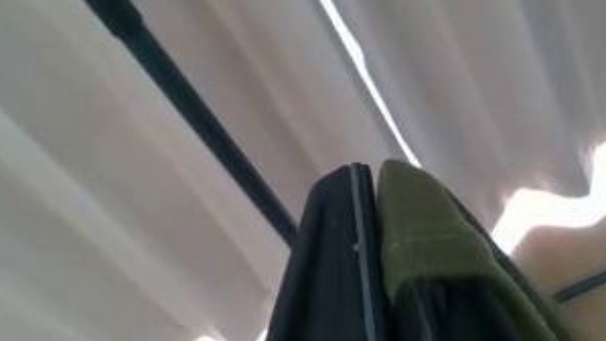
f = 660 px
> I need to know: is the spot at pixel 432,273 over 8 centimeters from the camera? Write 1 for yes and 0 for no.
1
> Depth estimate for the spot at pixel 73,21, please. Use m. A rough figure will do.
It's roughly 0.75 meters from the lens.
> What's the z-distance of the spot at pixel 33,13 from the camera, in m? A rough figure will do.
It's roughly 0.77 meters from the lens.
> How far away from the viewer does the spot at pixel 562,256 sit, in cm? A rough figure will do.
About 103 centimeters from the camera.
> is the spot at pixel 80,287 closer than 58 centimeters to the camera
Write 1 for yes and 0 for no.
0
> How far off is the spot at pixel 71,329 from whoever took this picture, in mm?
The depth is 1121 millimeters.
